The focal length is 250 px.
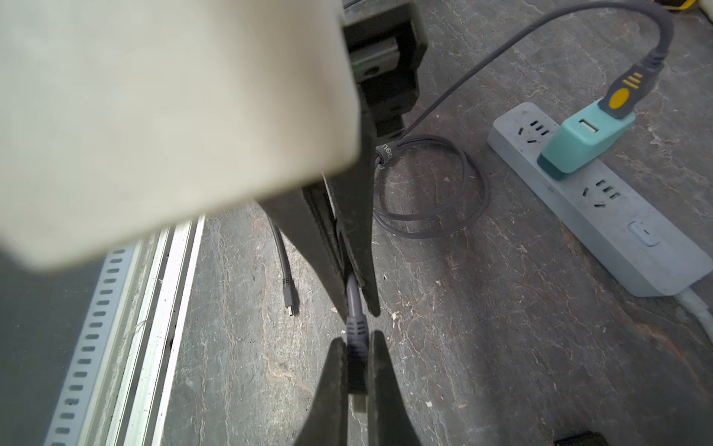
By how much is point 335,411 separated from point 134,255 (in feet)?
1.136

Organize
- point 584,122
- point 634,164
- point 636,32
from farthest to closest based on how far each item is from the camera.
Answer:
point 636,32, point 634,164, point 584,122

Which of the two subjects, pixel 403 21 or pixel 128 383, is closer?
pixel 403 21

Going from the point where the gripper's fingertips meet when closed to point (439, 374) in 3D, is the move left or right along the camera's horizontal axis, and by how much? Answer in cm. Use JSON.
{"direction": "right", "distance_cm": 7.0}

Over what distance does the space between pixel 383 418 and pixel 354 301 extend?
0.041 m

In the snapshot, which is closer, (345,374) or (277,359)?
(345,374)

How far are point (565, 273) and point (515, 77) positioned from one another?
20.8 centimetres

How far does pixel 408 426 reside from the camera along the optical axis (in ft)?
0.192

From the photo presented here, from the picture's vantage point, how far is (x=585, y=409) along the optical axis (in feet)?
0.583

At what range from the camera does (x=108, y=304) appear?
11.05 inches

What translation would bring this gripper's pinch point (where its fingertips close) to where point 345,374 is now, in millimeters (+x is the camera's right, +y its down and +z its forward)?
(-2, -7, -21)

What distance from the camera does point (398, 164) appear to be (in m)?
0.275

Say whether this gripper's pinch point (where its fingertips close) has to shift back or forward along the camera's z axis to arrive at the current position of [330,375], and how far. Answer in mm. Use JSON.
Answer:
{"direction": "back", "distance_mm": 23}

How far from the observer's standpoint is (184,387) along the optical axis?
23.5 cm

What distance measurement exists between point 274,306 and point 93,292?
0.229 meters

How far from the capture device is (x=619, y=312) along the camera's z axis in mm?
193

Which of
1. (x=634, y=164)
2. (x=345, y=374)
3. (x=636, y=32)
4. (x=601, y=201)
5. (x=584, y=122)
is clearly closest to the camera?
(x=345, y=374)

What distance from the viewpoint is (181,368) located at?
242mm

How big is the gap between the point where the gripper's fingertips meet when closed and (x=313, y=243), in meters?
0.044

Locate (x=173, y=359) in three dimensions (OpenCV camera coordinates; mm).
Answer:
(-176, 132, 247)

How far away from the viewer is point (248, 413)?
0.217 meters

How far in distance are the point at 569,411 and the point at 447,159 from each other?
213 mm

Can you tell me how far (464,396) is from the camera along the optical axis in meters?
0.193

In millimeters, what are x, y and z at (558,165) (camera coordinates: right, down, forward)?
(164, -37, 197)

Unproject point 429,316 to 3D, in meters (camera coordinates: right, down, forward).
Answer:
(0.068, 0.081, 0.217)

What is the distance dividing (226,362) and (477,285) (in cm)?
24.0

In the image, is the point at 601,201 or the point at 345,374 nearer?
the point at 345,374
